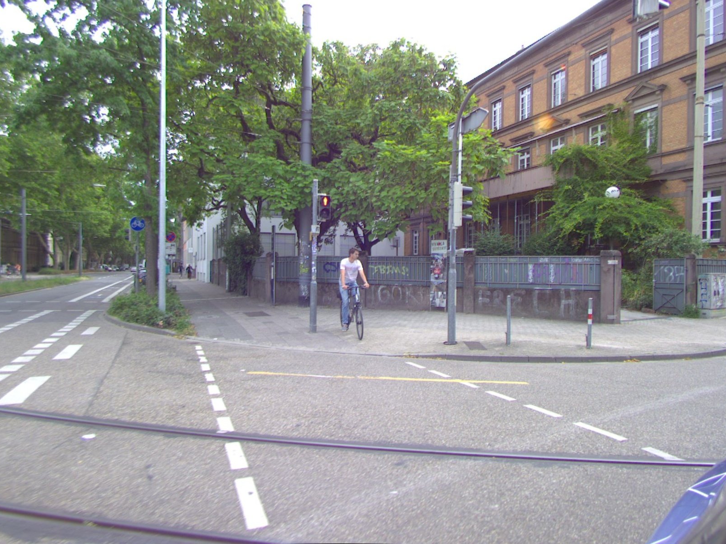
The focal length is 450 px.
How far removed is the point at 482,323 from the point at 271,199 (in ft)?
23.6

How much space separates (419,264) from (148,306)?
8559 millimetres

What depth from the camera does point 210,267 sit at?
37067 mm

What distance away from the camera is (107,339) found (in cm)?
945

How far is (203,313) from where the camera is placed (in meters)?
14.1

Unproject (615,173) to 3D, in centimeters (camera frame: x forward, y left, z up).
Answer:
(2301, -1251, 471)

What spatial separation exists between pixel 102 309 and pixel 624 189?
77.5ft

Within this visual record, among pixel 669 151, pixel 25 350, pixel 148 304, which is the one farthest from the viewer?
pixel 669 151

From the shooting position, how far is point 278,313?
13.9 meters

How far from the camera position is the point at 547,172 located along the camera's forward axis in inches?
988

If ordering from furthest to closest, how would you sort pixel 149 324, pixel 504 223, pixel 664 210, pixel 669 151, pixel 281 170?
pixel 504 223, pixel 669 151, pixel 664 210, pixel 281 170, pixel 149 324

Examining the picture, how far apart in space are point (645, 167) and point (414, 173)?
14.8 m

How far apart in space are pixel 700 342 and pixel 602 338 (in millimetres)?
1809

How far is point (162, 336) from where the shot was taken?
10.2m

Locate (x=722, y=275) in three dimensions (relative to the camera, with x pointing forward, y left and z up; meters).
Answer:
(14.76, -11.27, -0.10)

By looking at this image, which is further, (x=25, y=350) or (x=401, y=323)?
(x=401, y=323)

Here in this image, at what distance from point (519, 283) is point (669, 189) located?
45.3 feet

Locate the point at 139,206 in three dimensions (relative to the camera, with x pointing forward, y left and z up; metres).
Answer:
(14.13, 7.17, 2.05)

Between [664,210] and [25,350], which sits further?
[664,210]

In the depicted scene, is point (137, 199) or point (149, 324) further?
point (137, 199)

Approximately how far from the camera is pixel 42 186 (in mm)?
39978

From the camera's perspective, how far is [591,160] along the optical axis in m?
22.6

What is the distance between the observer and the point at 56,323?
1215cm
